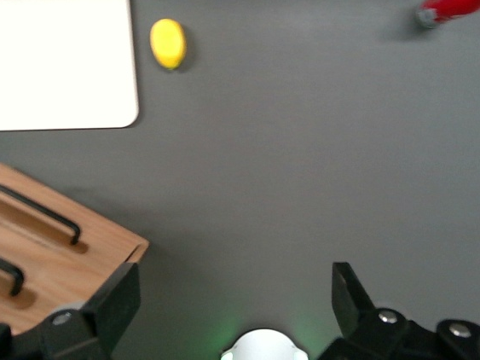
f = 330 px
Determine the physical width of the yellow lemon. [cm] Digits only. 5.9
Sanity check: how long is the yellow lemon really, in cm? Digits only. 8.4
